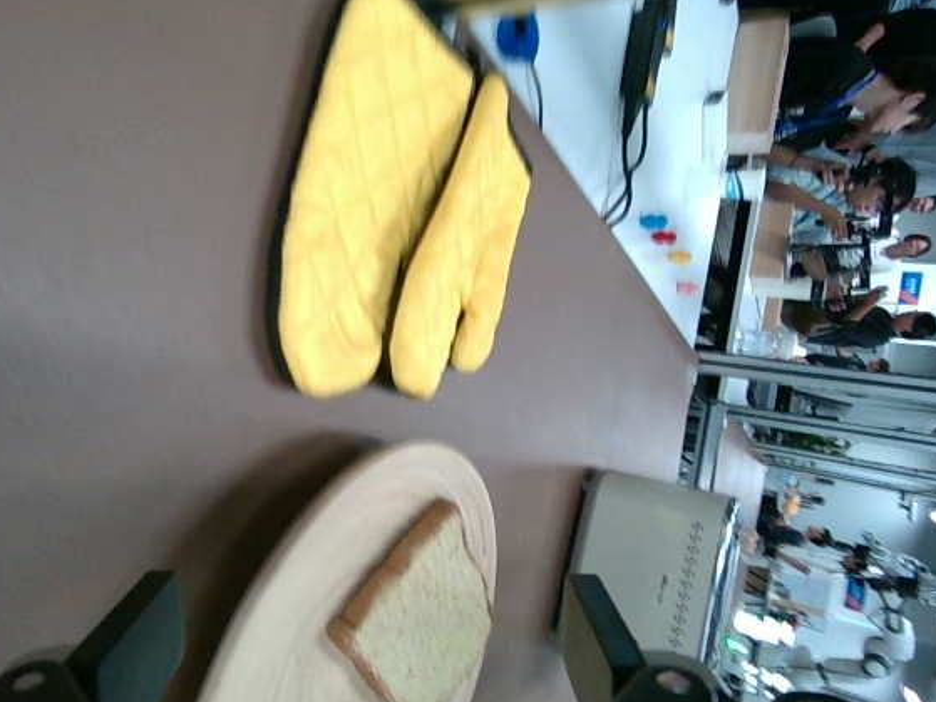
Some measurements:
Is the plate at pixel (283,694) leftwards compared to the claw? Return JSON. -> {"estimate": true}
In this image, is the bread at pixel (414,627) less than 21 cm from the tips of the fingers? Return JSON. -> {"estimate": false}
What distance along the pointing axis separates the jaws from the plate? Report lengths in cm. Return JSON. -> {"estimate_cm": 18.8}
